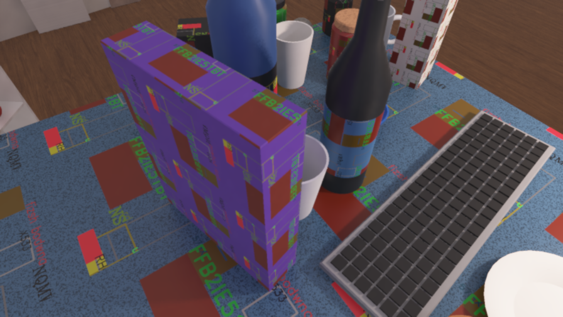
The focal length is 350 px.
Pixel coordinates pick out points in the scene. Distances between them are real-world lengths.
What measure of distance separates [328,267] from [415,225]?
5.38 inches

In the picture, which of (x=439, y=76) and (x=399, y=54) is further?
(x=439, y=76)

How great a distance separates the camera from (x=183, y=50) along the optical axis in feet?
1.012

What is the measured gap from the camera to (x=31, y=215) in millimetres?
500

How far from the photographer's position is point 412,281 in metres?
0.424

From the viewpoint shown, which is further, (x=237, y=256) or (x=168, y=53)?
(x=237, y=256)

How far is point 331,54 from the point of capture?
657mm

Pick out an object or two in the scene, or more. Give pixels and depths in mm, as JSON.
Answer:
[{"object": "keyboard", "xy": [437, 220], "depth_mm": 477}, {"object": "cup", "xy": [293, 52], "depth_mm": 622}, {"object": "box", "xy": [217, 146], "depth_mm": 277}]

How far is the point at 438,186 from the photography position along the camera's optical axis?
0.519m

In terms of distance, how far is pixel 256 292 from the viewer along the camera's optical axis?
42.9 cm

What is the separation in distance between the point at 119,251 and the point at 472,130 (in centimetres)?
58.7

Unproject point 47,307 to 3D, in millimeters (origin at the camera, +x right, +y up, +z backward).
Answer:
(-282, -179, -416)

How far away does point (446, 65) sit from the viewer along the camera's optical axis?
206.4cm

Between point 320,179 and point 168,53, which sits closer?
point 168,53

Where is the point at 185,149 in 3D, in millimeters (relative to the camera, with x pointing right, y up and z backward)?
(-92, 9, -332)

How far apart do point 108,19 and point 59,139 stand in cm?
220.4

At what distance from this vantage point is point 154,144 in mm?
393

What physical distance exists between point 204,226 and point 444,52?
216.4 cm
